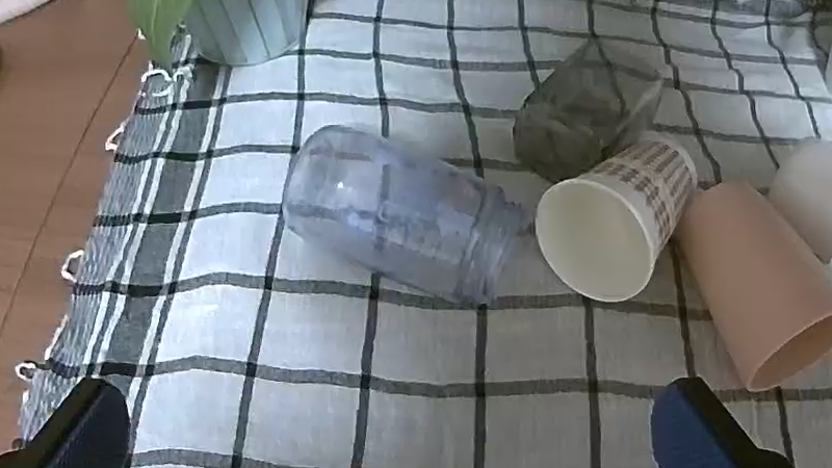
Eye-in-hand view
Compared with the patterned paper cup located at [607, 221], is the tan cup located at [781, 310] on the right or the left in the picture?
Right
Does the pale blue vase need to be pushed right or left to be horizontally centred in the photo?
Right
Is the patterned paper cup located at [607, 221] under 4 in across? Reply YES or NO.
YES
